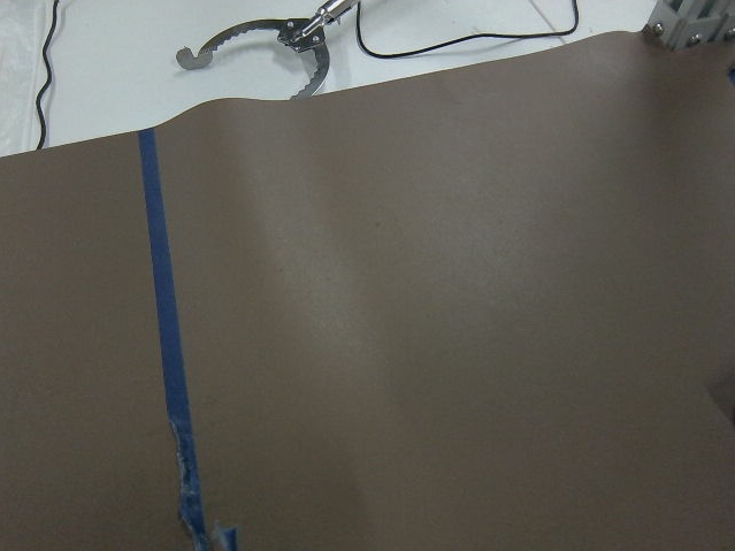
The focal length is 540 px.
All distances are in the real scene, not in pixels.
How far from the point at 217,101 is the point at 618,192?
0.26 metres

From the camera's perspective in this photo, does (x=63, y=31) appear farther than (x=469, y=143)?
Yes

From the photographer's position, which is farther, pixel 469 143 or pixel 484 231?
pixel 469 143

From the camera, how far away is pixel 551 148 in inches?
13.30

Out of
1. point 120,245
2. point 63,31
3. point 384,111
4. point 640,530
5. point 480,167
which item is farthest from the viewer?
point 63,31

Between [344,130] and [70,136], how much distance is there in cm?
29.9

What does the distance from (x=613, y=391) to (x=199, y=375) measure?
0.20 metres

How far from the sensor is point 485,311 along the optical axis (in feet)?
0.91

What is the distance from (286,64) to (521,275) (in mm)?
374

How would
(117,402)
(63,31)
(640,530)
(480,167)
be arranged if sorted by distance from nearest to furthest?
1. (640,530)
2. (117,402)
3. (480,167)
4. (63,31)

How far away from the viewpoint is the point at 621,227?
0.31 meters

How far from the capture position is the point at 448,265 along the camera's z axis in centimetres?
29.2

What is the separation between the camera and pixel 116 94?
52.4 cm

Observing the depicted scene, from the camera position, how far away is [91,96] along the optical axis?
20.56 inches

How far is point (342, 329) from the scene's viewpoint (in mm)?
271

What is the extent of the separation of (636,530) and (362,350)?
14.1cm

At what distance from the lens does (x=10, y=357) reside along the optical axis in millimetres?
262

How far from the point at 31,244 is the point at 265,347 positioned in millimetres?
150

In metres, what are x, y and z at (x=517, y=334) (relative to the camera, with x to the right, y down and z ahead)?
(0.075, 0.030, 0.270)

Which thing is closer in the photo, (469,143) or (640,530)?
(640,530)

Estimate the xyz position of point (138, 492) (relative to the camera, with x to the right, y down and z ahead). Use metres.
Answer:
(-0.098, 0.094, 0.229)

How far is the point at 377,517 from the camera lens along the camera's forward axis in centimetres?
22.5

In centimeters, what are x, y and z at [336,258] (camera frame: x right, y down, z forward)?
(-1.7, -0.9, 29.4)
